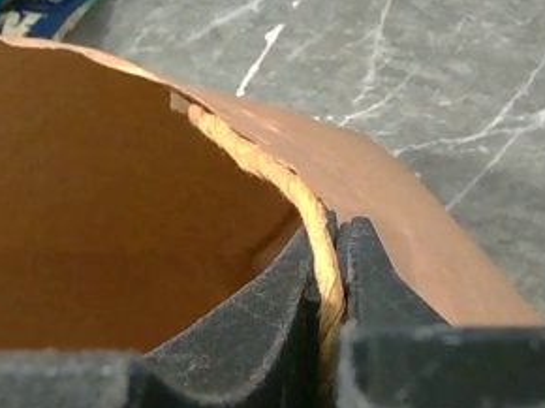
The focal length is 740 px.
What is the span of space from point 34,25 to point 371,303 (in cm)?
55.9

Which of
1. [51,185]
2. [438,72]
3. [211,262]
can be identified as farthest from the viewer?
[438,72]

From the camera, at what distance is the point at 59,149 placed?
1.076ft

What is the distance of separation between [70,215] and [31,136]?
0.054m

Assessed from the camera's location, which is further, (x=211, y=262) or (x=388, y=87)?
(x=388, y=87)

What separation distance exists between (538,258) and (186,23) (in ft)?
1.153

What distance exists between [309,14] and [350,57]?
0.059 metres

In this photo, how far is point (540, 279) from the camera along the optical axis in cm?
49.4

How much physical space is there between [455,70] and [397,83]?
1.89 inches

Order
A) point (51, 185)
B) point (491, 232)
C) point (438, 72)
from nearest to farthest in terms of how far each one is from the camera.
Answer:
point (51, 185), point (491, 232), point (438, 72)

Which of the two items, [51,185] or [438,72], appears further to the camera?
[438,72]

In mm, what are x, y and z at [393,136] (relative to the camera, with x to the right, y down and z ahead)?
(93, -52, 558)

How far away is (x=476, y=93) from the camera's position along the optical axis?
1.837ft

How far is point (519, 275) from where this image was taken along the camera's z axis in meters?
0.498

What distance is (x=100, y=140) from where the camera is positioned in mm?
335

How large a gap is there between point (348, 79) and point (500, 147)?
5.25 inches

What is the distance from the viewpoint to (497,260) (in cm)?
50.5

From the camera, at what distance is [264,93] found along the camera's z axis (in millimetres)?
594

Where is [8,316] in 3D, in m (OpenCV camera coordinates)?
(-0.115, 0.049, 0.349)

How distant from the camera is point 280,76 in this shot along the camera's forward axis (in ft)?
1.968

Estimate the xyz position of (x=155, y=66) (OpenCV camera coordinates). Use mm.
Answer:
(-97, -115, 626)

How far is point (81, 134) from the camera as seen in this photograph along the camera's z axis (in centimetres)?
32.8

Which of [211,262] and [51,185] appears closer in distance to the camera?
[51,185]
